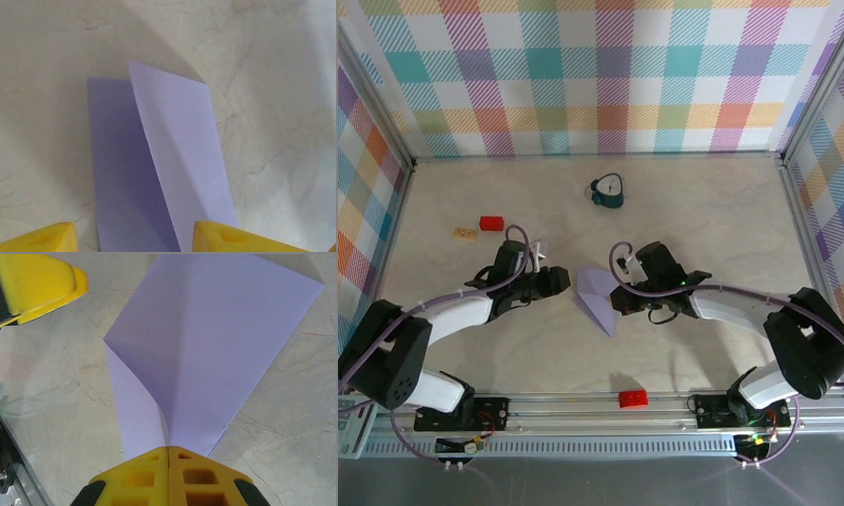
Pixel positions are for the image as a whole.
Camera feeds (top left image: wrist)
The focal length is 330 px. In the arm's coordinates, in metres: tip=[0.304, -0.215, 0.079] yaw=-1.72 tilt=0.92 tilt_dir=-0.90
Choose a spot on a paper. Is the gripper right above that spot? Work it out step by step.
Paper: pixel (153, 164)
Spot straight below the gripper: (40, 218)
Error right in the image ≈ 0.064 m
Error up in the image ≈ 0.023 m
Image right, in the arm's axes = (cos(yaw), sin(yaw)) = (cos(-1.72), sin(-1.72)) = (-0.149, -0.989)
Image up, in the arm's axes = (-sin(yaw), cos(yaw)) = (0.989, -0.149)
Move = error right × image right + error up × image up = 0.064 × (-0.149, -0.989) + 0.023 × (0.989, -0.149) = (0.013, -0.067) m
New position = tip + move = (0.304, -0.215) + (0.013, -0.067) = (0.317, -0.282) m
Distance to move = √(0.013² + (-0.067)²) = 0.068 m
Lined up (within 0.02 m)? 0.068 ≥ 0.02, so no
